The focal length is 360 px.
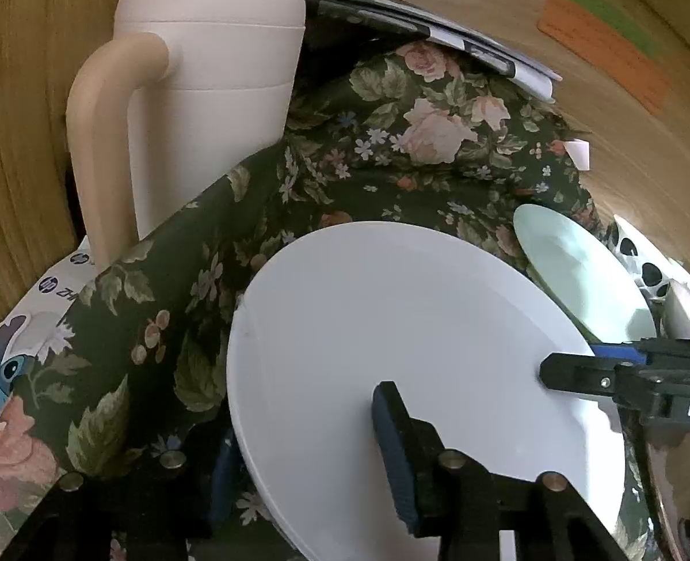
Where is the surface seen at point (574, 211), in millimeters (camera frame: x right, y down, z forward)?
(255, -80, 325)

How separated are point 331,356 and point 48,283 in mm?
129

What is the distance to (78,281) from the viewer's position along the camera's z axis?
12.2 cm

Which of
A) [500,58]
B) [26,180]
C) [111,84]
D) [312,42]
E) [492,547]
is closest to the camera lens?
[492,547]

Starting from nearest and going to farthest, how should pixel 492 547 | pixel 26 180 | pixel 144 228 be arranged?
pixel 492 547
pixel 26 180
pixel 144 228

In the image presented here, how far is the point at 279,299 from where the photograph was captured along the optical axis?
133mm

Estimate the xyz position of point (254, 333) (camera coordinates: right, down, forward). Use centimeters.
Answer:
(-3.1, 1.8, 11.6)

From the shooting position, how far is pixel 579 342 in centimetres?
17.4

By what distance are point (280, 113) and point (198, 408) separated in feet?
0.42

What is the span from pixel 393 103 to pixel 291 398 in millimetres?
220

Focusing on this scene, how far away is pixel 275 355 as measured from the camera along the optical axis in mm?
117

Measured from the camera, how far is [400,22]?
0.623ft

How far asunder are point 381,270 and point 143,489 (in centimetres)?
14.1

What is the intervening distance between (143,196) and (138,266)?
6.1 cm

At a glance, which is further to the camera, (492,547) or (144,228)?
(144,228)

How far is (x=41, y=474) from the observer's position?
5.5cm

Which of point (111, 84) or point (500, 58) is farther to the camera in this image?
point (500, 58)

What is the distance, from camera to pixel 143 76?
8.0cm

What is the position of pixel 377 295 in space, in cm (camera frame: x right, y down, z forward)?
(1.5, 0.7, 16.5)

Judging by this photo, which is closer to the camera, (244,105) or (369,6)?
(244,105)

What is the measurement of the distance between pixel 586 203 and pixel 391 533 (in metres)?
0.39

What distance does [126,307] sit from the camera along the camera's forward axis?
0.275 feet

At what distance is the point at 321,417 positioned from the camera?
0.363 ft
